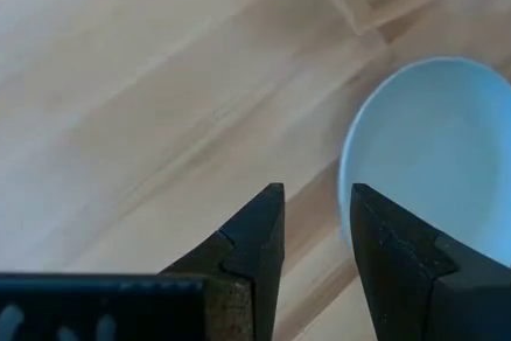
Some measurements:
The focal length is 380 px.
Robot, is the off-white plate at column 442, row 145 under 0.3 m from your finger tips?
yes

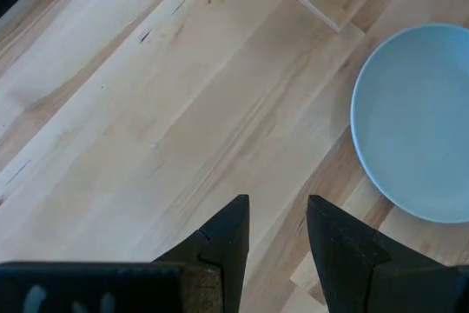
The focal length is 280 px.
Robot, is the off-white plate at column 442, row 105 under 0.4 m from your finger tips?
yes

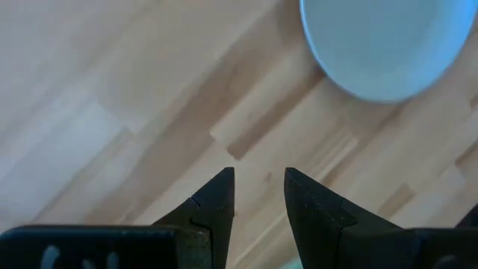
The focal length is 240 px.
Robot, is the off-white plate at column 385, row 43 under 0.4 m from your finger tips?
yes

